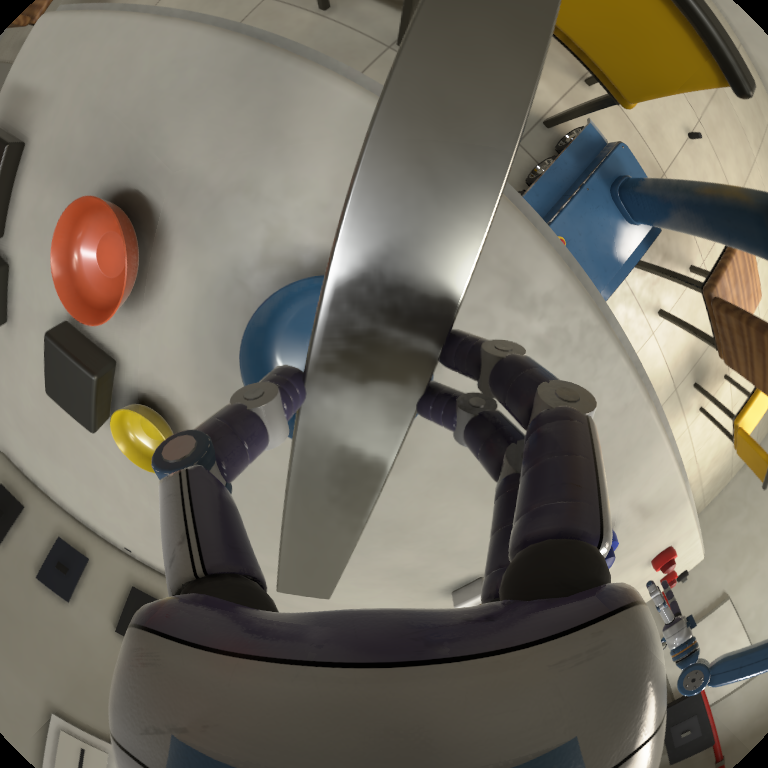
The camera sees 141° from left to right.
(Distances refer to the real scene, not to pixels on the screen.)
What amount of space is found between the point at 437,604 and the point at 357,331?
0.836 meters

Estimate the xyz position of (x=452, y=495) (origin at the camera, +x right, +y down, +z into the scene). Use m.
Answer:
(0.101, 0.165, 0.435)

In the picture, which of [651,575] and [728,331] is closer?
[728,331]

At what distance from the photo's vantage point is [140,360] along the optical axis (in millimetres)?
308

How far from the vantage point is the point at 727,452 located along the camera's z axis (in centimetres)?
191.9

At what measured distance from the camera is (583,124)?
0.762 meters

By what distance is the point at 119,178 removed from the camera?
19.9 cm

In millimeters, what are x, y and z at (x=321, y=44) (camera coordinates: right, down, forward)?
(-224, -1217, 624)

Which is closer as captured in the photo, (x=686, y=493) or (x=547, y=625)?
(x=547, y=625)

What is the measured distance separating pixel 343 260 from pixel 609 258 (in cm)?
111.9

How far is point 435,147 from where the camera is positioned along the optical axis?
0.079 metres

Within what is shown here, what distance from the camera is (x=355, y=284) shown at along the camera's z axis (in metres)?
0.102

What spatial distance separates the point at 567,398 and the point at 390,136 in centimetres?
9.3

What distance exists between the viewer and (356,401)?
126 millimetres

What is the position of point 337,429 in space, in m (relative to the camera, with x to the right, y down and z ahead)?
(-0.020, 0.020, 0.133)

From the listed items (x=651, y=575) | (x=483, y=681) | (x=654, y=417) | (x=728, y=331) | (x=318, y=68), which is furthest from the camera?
(x=651, y=575)

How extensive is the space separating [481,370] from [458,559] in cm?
57.2

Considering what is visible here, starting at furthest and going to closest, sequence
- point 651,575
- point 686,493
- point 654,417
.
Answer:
point 651,575
point 686,493
point 654,417

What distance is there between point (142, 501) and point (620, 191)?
1.479 m

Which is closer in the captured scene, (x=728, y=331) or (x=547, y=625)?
(x=547, y=625)

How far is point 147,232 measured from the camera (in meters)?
0.236

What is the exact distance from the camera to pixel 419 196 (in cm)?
8.8

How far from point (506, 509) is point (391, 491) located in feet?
1.217
